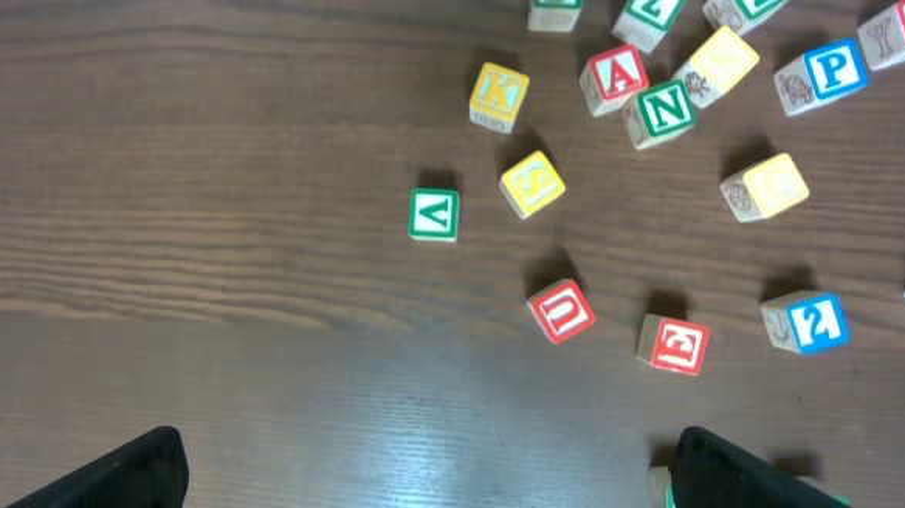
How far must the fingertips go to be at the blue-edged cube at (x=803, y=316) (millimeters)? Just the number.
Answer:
305
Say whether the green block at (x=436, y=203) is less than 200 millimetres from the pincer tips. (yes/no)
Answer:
No
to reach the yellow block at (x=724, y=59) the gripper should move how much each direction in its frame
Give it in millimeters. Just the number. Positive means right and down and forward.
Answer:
[181, -59, 258]
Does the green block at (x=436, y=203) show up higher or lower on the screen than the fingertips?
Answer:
Higher
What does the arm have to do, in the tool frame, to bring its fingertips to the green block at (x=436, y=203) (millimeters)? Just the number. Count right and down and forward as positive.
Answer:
[8, 25, 236]
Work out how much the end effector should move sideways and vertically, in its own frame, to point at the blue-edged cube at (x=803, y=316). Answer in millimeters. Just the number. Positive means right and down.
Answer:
[227, 79]
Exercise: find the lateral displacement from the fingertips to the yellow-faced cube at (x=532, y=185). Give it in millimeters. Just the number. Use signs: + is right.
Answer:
67
